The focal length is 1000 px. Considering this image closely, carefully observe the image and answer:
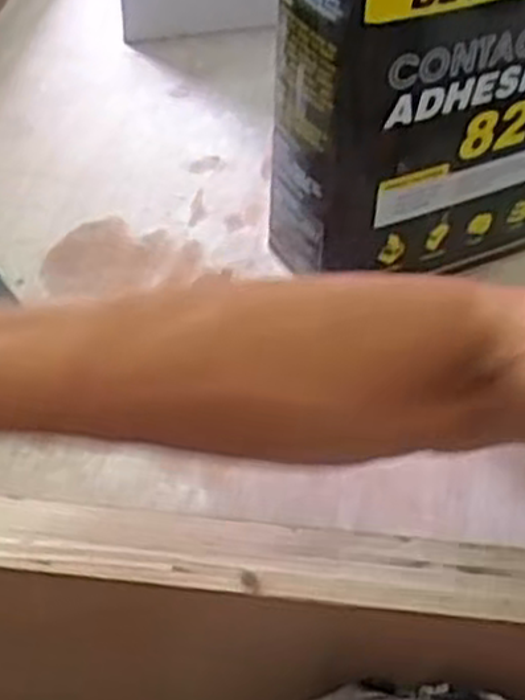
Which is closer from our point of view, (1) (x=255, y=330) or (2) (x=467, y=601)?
(1) (x=255, y=330)

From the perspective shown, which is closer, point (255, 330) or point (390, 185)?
point (255, 330)

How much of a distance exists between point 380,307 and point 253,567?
0.121 metres

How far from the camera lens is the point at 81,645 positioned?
44.0 cm

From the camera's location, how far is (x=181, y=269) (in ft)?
1.973

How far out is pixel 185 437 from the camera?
35.0cm

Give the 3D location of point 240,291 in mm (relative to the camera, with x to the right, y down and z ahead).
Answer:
(-8, -20, 347)

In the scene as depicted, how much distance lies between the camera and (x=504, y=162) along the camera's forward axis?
0.568 metres

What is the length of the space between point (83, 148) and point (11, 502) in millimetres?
331

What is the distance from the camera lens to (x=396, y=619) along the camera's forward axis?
1.315ft

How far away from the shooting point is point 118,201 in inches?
25.97

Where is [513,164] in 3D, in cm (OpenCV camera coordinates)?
(14.6, -10.8, 57.4)

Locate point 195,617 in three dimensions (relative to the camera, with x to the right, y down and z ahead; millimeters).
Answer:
(-27, 109, 412)

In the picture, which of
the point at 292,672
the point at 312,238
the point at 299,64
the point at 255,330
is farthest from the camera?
the point at 312,238

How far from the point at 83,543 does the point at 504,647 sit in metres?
0.175

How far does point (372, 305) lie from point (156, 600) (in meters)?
0.149

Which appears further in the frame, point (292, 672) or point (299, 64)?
point (299, 64)

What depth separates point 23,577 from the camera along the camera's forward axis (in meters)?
0.406

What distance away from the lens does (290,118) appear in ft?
1.764

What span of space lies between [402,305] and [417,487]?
15.3 cm

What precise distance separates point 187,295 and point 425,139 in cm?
23.5

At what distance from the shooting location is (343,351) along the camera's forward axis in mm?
348

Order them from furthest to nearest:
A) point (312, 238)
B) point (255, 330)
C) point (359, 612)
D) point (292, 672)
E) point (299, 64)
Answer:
point (312, 238) → point (299, 64) → point (292, 672) → point (359, 612) → point (255, 330)
